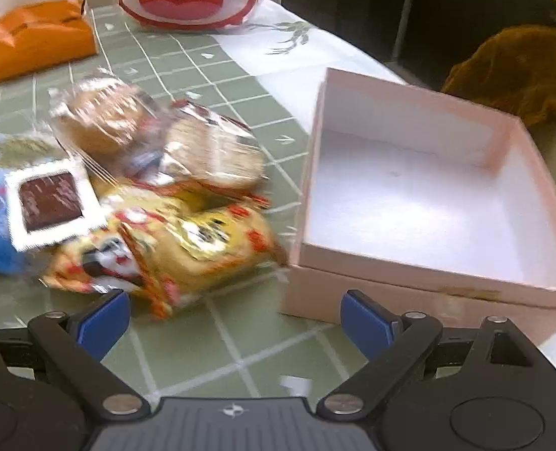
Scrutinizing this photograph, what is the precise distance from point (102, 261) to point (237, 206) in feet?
0.30

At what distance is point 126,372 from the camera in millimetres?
182

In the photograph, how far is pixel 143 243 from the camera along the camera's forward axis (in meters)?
0.20

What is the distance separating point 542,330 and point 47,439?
27.3 centimetres

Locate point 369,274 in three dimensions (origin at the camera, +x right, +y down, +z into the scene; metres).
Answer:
(0.045, 0.024, 0.181)

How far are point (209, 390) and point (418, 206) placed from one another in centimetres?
20.7

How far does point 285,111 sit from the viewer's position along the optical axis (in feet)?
1.17

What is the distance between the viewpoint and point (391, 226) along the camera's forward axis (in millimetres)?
270

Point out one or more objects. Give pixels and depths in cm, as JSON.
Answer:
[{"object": "table", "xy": [219, 349], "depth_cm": 19.9}]

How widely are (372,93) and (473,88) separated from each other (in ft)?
1.51

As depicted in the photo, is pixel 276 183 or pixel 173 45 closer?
pixel 276 183

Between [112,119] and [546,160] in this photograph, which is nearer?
[112,119]

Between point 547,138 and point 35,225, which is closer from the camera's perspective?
point 35,225

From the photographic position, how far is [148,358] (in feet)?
0.62

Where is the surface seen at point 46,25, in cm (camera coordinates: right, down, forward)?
(-29.5, -26.0, 36.8)

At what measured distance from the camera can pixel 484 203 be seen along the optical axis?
0.976 feet

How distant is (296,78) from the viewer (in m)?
0.41

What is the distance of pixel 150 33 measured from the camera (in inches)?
18.74
